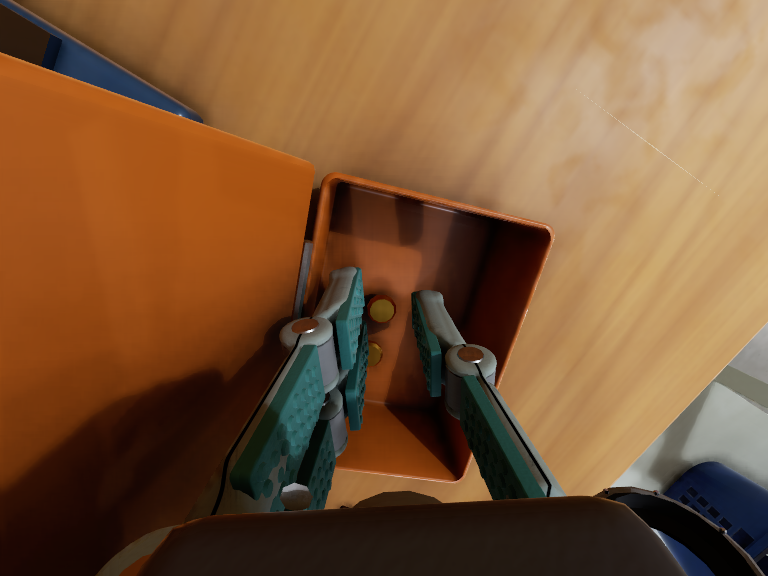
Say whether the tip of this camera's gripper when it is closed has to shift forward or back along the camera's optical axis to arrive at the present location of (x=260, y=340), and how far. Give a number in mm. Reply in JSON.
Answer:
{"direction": "back", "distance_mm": 36}

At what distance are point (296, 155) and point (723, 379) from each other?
3.879ft

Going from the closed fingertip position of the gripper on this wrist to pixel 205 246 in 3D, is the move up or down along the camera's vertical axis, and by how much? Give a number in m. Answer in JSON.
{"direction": "up", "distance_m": 0.025}

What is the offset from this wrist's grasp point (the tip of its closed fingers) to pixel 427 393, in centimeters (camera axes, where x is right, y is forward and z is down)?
(2.3, 5.7, 4.4)

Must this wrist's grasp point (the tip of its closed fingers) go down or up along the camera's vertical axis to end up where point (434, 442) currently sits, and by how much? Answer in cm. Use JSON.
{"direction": "down", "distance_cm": 6.3}

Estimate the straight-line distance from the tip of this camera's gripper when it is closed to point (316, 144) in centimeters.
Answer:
9.1

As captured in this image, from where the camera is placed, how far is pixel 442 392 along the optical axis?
0.188 m

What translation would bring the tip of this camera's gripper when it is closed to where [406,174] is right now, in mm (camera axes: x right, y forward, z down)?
(8, 23, -71)

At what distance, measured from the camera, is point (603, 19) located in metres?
0.142

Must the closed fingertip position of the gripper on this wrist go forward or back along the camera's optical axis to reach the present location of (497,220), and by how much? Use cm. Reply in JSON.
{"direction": "forward", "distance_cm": 2.8}

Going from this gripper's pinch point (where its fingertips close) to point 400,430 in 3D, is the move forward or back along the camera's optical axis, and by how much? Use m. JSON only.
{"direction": "forward", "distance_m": 0.039}

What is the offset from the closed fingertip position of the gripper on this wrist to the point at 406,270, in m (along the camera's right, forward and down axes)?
(0.009, 0.035, -0.026)

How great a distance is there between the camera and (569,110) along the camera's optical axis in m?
0.152

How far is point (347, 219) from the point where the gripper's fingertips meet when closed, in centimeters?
6.0

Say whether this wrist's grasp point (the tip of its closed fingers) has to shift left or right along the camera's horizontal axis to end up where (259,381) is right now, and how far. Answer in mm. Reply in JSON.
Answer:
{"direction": "left", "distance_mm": 42}

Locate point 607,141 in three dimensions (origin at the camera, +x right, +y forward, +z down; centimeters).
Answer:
(10.8, 15.7, -7.1)

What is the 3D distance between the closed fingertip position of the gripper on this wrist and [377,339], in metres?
0.046

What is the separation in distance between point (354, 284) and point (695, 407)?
1.264 metres

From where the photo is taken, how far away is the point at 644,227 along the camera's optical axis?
0.171m

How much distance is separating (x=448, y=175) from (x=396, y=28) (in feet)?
0.211
